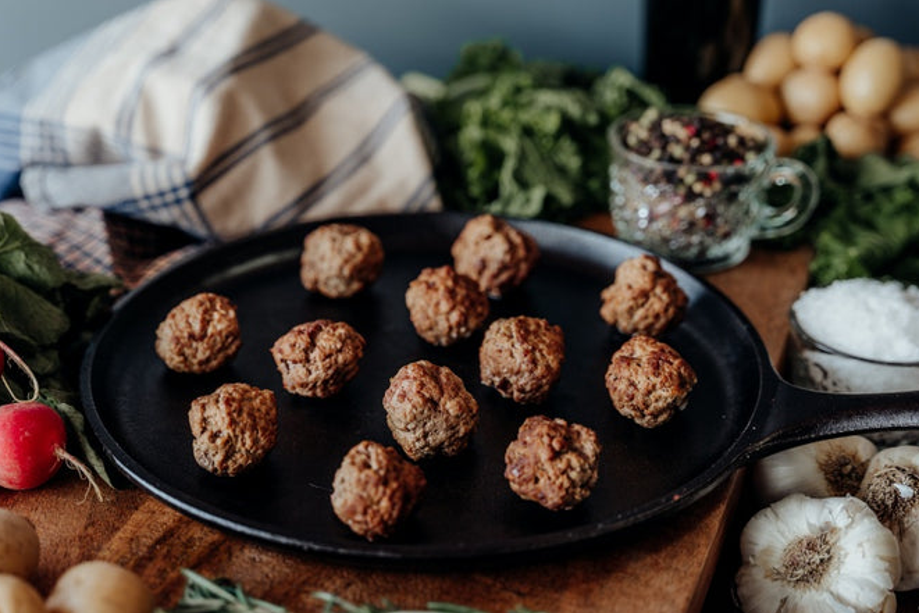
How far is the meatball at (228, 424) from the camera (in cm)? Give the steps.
Edge pixels: (232, 383), (232, 477)
Physical size ≈ 3.5 cm
Size in pixels = 477 - 383 = 94 px
Focal length ≈ 1360 px
Distance = focal length × physical size / size in pixels = 1360 × 3.5 / 94 = 50.6 cm
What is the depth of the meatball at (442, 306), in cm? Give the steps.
Edge pixels: (406, 306), (490, 306)
Physical size ≈ 3.6 cm
Size in pixels = 490 - 406 = 84 px
Distance = focal length × physical size / size in pixels = 1360 × 3.6 / 84 = 58.3 cm
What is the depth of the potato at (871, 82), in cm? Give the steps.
Edge pixels: (872, 37), (872, 118)
Physical size ≈ 4.3 cm
Size in pixels = 118 - 37 = 81 px
Distance = focal length × physical size / size in pixels = 1360 × 4.3 / 81 = 72.2 cm
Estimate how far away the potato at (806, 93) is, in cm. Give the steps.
Edge pixels: (780, 96), (839, 96)
Physical size ≈ 3.3 cm
Size in pixels = 839 - 780 = 59 px
Distance = focal length × physical size / size in pixels = 1360 × 3.3 / 59 = 76.1 cm
